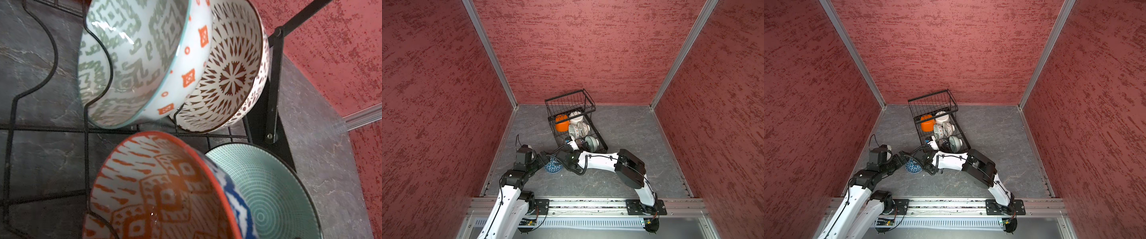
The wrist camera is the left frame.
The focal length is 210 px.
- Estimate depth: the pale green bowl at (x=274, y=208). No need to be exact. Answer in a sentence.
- The pale green bowl at (x=274, y=208) lies at roughly 14 cm from the camera.
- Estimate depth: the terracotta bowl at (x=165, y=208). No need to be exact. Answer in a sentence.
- The terracotta bowl at (x=165, y=208) lies at roughly 15 cm from the camera.
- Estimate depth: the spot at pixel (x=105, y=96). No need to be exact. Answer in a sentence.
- The spot at pixel (x=105, y=96) lies at roughly 17 cm from the camera.
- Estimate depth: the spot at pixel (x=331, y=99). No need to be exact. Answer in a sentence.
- The spot at pixel (x=331, y=99) lies at roughly 62 cm from the camera.
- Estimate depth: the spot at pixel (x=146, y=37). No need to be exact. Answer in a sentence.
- The spot at pixel (x=146, y=37) lies at roughly 19 cm from the camera.
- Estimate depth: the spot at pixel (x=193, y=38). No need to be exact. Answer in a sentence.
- The spot at pixel (x=193, y=38) lies at roughly 11 cm from the camera.
